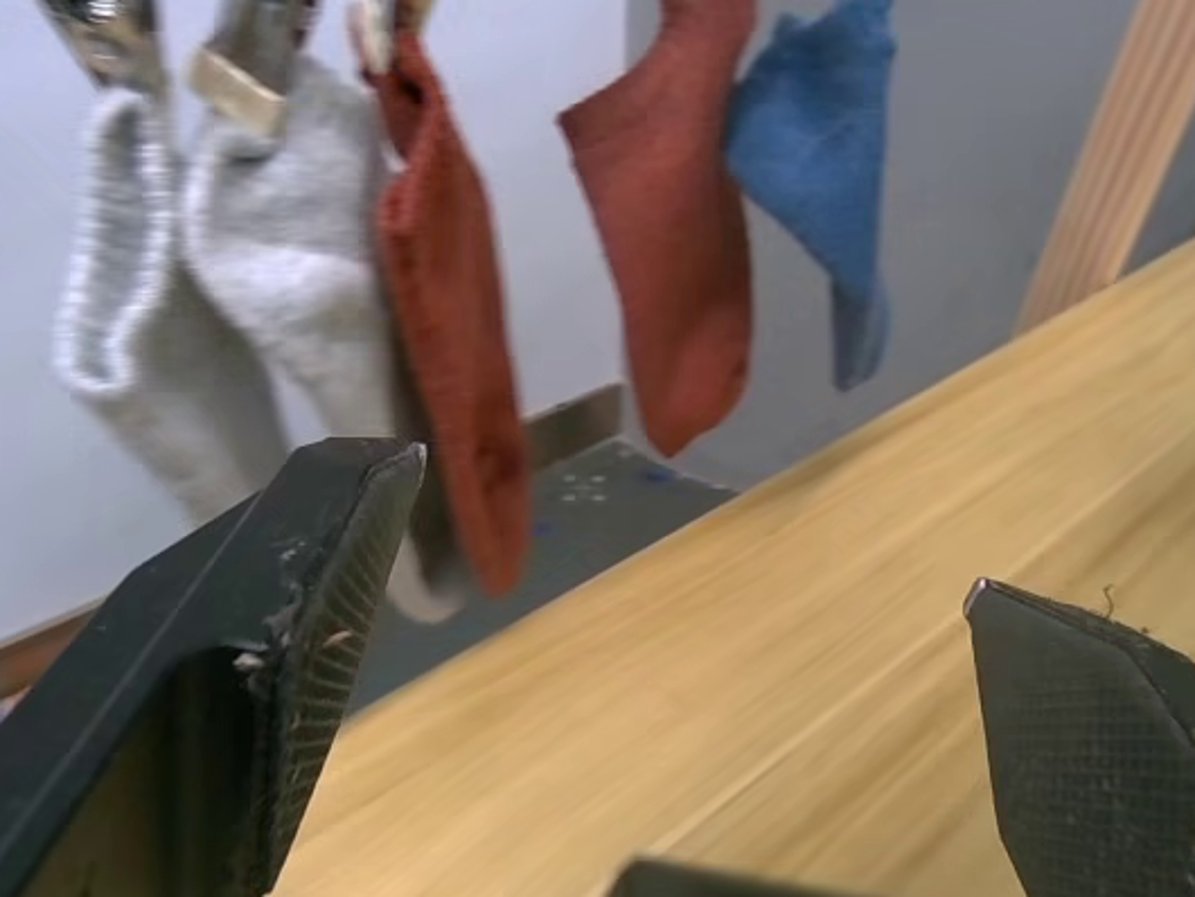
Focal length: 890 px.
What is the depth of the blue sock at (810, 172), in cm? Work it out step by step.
Physical size: about 5.0 cm
Edge pixels: (734, 169), (882, 175)
Size in pixels = sqrt((882 - 734)^2 + (175 - 169)^2) = 148 px
Distance = focal length * physical size / size in pixels = 890 * 5.0 / 148 = 30.1 cm
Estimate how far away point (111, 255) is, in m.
0.177
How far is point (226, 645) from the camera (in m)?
0.061
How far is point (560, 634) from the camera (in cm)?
32.6
